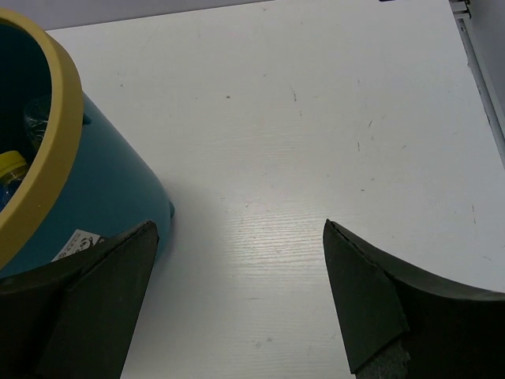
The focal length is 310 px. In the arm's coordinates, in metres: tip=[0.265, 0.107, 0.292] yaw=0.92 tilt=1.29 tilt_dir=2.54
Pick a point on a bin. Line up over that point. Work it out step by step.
Bin: pixel (88, 189)
Spot straight below the gripper: (282, 288)
Gap right in the picture ≈ -0.135 m
Gap up in the picture ≈ 0.053 m
Picture right, in the arm's axes = (cos(yaw), sin(yaw)) = (cos(0.92), sin(0.92)) = (0.606, 0.796)
Picture up, in the arm's axes = (-sin(yaw), cos(yaw)) = (-0.796, 0.606)
Move = gap right * picture right + gap up * picture up = -0.135 * (0.606, 0.796) + 0.053 * (-0.796, 0.606) = (-0.124, -0.075) m
Target = tip + move = (0.265, 0.107) + (-0.124, -0.075) = (0.141, 0.032) m
Distance to move = sqrt((-0.124)^2 + (-0.075)^2) = 0.145 m
Lined up before moving (within 0.02 m)? 0.145 >= 0.02, so no
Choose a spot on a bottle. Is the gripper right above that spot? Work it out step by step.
Bottle: pixel (14, 167)
Spot straight below the gripper: (282, 288)
Gap right in the picture ≈ -0.237 m
Gap up in the picture ≈ 0.091 m
Picture right, in the arm's axes = (cos(yaw), sin(yaw)) = (cos(0.92), sin(0.92)) = (0.606, 0.796)
Picture up, in the arm's axes = (-sin(yaw), cos(yaw)) = (-0.796, 0.606)
Move = gap right * picture right + gap up * picture up = -0.237 * (0.606, 0.796) + 0.091 * (-0.796, 0.606) = (-0.216, -0.134) m
Target = tip + move = (0.265, 0.107) + (-0.216, -0.134) = (0.049, -0.027) m
Distance to move = sqrt((-0.216)^2 + (-0.134)^2) = 0.254 m
Lined up (within 0.02 m)? 0.254 >= 0.02, so no
